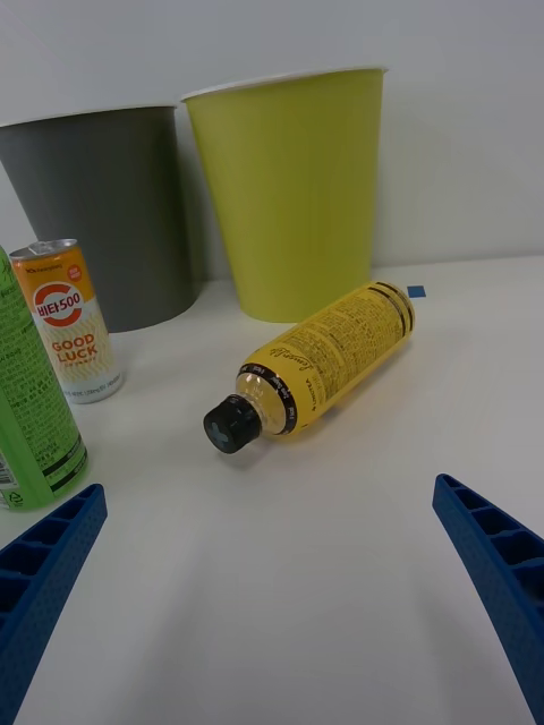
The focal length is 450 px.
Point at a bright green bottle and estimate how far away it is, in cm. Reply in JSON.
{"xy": [30, 408], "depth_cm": 25.7}
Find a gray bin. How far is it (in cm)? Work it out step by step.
Pixel: (113, 227)
Edges: (83, 114), (121, 330)
Size in the image = sqrt((121 - 83)^2 + (330 - 114)^2) = 219 px
Actual size: about 22.7 cm
Depth = focal length * actual size / size in the image = 450 * 22.7 / 219 = 46.6 cm
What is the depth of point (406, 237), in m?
0.590
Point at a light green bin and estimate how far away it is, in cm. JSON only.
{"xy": [295, 193], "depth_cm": 41.3}
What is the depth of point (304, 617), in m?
0.200
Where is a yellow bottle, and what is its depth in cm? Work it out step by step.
Pixel: (334, 354)
Edges: (281, 336), (336, 403)
Size in the image = sqrt((336 - 281)^2 + (403 - 336)^2) = 87 px
Actual size: about 6.1 cm
Depth = focal length * actual size / size in the image = 450 * 6.1 / 87 = 31.6 cm
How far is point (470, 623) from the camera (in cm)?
18.8
